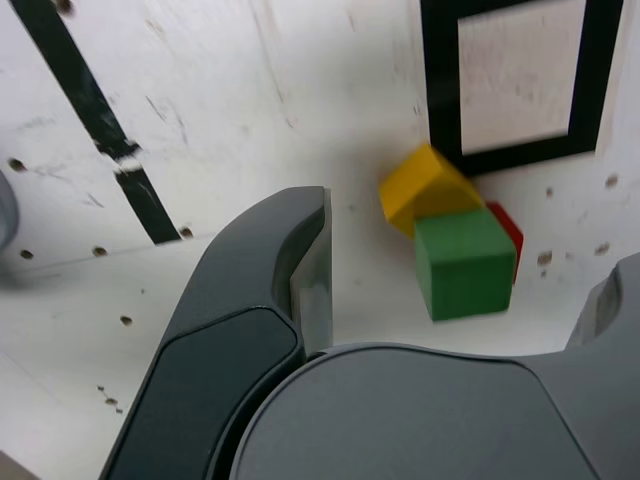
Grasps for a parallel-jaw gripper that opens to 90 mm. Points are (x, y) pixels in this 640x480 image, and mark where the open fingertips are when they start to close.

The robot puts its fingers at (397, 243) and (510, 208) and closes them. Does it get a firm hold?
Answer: Yes

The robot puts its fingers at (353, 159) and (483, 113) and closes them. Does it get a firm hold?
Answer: No

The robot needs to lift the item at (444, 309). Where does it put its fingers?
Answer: [[393, 260], [514, 208]]

